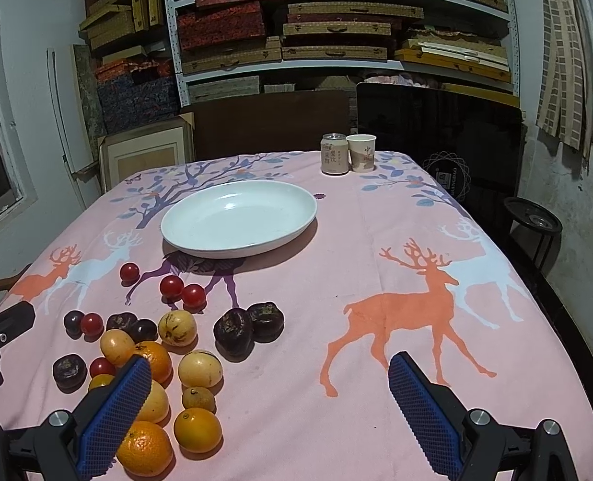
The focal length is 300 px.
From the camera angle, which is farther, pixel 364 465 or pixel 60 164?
pixel 60 164

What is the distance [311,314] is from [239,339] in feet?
0.29

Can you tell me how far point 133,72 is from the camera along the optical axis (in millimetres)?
1417

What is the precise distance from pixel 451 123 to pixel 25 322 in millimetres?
1661

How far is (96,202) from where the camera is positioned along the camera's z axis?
0.66 m

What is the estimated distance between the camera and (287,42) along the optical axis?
128.2 centimetres

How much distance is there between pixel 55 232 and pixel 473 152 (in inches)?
90.90

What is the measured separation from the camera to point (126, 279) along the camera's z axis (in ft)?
1.21

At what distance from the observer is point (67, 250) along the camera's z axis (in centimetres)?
45.6

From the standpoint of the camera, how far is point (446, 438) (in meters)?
0.06

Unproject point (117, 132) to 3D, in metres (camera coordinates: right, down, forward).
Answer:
(-1.053, -0.687, 1.463)

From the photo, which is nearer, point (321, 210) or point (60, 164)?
point (321, 210)

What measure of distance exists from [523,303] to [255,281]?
13.82 inches

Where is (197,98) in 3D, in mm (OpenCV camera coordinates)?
(-528, -807, 1450)

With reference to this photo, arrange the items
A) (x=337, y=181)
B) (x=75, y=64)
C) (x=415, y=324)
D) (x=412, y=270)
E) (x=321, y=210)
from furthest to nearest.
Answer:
(x=75, y=64)
(x=337, y=181)
(x=321, y=210)
(x=412, y=270)
(x=415, y=324)

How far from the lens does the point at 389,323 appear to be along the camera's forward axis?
11.65 inches

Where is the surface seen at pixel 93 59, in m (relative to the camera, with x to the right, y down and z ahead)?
(-1.245, -1.227, 1.288)

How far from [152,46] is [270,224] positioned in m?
2.04

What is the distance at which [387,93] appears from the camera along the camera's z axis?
4.149ft

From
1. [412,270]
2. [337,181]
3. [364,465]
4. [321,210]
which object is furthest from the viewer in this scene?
[337,181]

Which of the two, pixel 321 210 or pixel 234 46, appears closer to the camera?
pixel 321 210

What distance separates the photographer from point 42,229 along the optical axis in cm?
112.6

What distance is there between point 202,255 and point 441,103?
142.1cm
